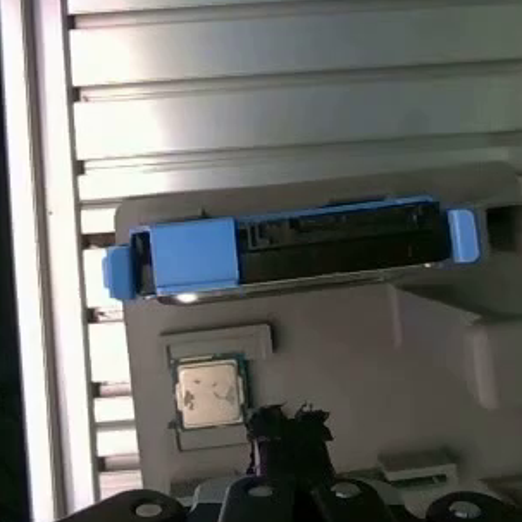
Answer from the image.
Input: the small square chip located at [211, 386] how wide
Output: 3.4cm
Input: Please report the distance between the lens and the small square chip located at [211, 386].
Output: 34.4cm
